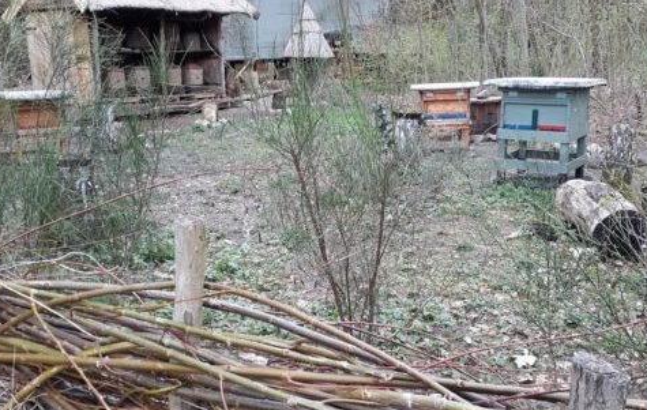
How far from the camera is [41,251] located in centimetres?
491

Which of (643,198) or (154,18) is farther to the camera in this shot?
(154,18)

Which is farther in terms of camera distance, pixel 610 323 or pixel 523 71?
pixel 523 71

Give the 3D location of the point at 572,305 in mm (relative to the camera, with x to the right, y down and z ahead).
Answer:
(1357, 548, 4129)

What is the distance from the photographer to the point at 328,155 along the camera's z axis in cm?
526

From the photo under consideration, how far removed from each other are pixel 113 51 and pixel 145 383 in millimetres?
5737

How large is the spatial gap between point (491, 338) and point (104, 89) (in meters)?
4.12

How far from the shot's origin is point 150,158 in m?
6.71

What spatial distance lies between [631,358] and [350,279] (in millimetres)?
2058

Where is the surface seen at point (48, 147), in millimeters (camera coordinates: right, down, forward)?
(-2097, -435, 5910)

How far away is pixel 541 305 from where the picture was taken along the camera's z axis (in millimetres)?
3829

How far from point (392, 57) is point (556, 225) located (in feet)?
25.9

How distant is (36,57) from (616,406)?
264 inches

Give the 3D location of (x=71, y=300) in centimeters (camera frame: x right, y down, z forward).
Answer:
(-67, 25, 204)

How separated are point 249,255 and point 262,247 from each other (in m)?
0.32

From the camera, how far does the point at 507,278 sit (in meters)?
4.97

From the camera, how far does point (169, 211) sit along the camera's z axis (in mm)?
8086

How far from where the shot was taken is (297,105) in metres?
4.78

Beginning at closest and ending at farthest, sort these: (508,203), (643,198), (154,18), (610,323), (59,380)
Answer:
(59,380), (610,323), (643,198), (508,203), (154,18)

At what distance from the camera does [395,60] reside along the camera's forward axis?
38.1ft

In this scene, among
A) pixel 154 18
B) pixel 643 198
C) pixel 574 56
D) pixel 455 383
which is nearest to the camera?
pixel 455 383

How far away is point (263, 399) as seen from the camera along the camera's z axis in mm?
1859

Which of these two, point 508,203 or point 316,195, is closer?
point 316,195
